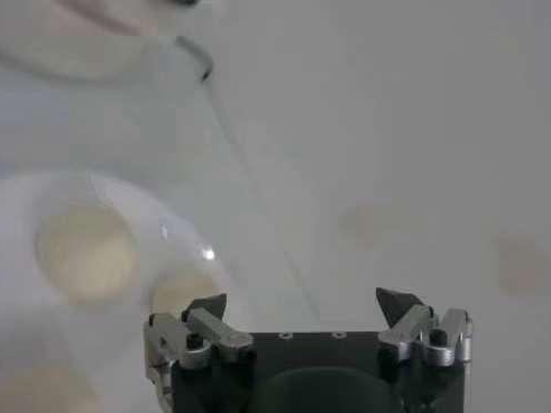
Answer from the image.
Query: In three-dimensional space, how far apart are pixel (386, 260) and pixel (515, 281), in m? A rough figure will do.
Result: 0.18 m
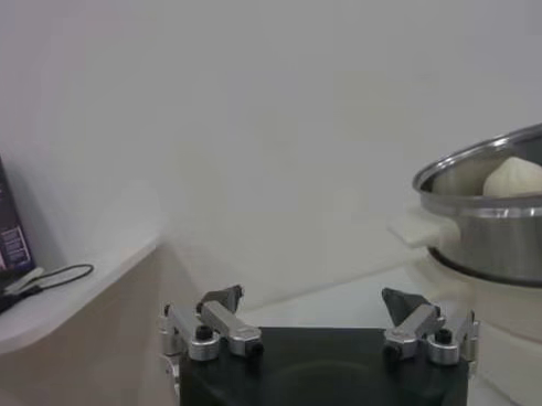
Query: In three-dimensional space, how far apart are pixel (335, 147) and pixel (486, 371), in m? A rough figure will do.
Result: 0.44 m
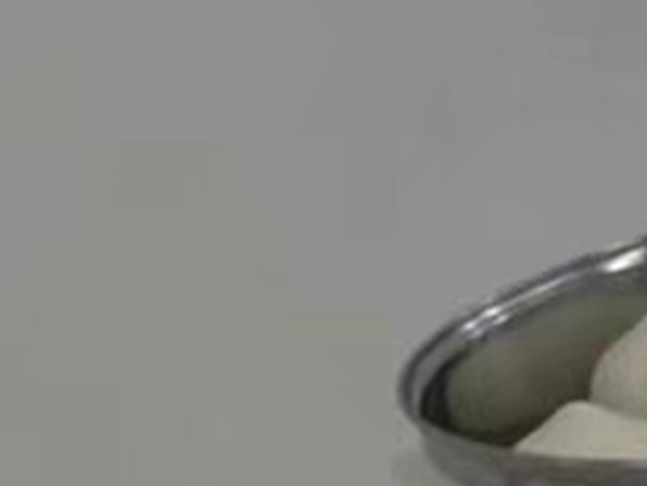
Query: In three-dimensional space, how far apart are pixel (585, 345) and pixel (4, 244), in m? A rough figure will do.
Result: 0.38 m
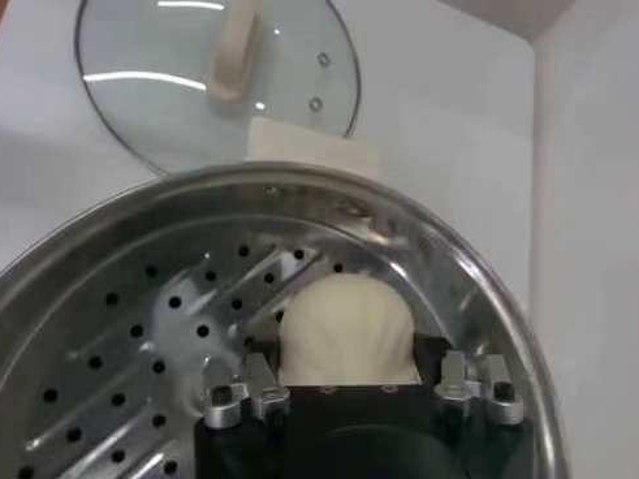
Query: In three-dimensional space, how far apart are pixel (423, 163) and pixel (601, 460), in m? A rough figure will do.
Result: 0.35 m
